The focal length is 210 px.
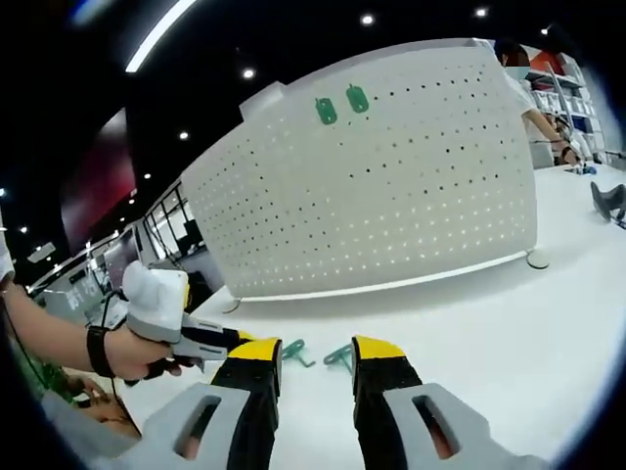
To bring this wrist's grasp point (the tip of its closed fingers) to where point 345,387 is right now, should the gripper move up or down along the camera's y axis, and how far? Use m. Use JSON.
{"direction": "down", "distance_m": 0.110}

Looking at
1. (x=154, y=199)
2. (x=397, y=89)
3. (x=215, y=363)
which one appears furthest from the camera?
(x=154, y=199)

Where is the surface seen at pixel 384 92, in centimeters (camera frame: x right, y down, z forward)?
(10.0, -21.7, 23.1)

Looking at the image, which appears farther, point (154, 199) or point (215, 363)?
point (154, 199)

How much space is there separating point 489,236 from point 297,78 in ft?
10.511

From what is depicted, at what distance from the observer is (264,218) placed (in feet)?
1.265

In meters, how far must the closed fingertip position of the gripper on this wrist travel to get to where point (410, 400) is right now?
0.083

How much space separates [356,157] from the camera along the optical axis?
11.26 inches

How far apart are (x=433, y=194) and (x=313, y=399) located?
1.042ft

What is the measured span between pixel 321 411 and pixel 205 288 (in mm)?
2529

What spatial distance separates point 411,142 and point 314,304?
1.082ft

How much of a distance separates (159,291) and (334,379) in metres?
0.216

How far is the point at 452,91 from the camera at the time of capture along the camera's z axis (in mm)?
191

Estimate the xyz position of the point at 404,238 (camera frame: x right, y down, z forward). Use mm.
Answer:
(140, -6, 309)

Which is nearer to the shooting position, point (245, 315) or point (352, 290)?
point (352, 290)

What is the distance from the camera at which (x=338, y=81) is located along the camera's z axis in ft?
0.800

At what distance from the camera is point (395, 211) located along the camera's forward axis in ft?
0.976

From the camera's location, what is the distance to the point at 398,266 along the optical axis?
33.0 cm

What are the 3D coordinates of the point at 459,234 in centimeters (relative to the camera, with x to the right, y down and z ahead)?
(22.7, -1.2, 27.2)

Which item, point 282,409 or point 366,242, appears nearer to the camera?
point 282,409

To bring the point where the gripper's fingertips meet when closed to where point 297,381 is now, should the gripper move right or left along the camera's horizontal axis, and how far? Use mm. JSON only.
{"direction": "left", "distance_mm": 35}

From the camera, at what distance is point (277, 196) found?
35.7 centimetres

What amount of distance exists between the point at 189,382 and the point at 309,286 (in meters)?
0.307

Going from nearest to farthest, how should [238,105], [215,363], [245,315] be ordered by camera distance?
[215,363] < [245,315] < [238,105]

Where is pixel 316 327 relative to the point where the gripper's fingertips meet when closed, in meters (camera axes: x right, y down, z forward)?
(-0.011, 0.085, 0.191)

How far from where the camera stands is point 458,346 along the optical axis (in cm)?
17.5

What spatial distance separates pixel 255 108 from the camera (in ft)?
7.819
